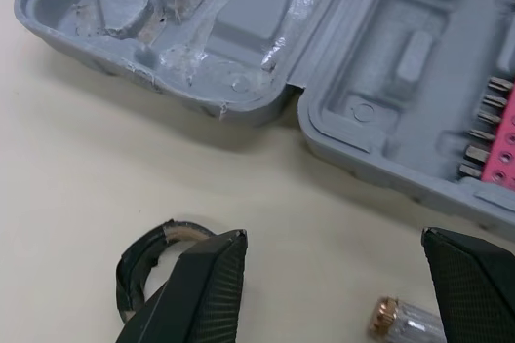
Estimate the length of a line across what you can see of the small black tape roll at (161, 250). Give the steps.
Physical size ≈ 3.6 cm
Edge pixels: (116, 295), (190, 222)
Size in pixels = √((190 − 116)² + (295 − 222)²) = 104 px
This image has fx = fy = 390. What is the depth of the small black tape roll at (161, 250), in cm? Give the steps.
Distance = focal length × physical size ÷ size in pixels = 390 × 3.6 ÷ 104 = 13.5 cm
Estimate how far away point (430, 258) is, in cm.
11.1
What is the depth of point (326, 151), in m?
0.136
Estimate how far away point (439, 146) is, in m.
0.141
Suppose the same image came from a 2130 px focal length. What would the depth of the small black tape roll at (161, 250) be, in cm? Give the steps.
Distance = focal length × physical size ÷ size in pixels = 2130 × 3.6 ÷ 104 = 73.7 cm
